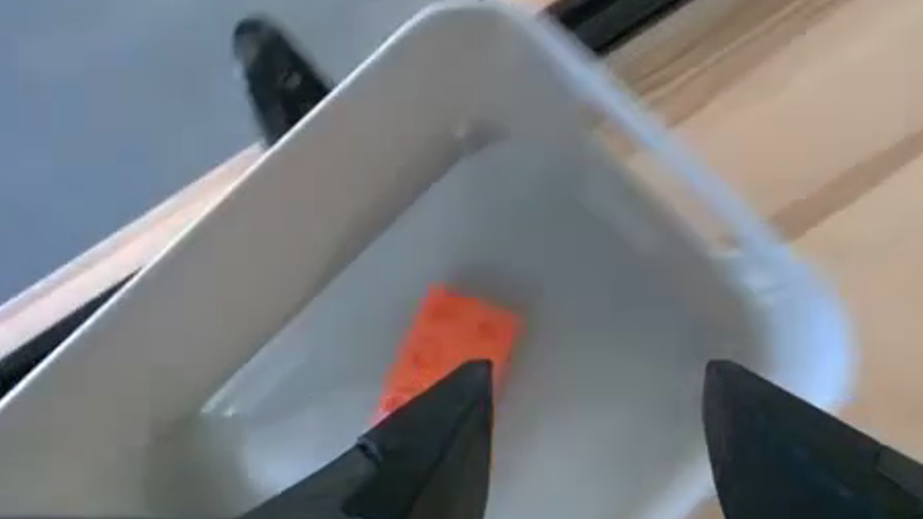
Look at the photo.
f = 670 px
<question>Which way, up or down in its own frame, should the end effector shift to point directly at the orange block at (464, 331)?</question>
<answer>To aim directly at the orange block at (464, 331), the end effector must shift, in its own frame, down.</answer>
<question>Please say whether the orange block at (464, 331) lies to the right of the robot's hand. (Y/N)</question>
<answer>N</answer>
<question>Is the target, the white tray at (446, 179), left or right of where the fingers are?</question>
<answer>In the photo, the white tray at (446, 179) is found to the left of the gripper.</answer>
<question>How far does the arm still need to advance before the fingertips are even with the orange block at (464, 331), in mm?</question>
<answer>The approach-axis offset between the TCP and the orange block at (464, 331) is 108 mm.</answer>
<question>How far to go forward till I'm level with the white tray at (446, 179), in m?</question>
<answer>Projected onto the approach axis, the distance from the fingertips to the white tray at (446, 179) comes to 0.141 m.</answer>
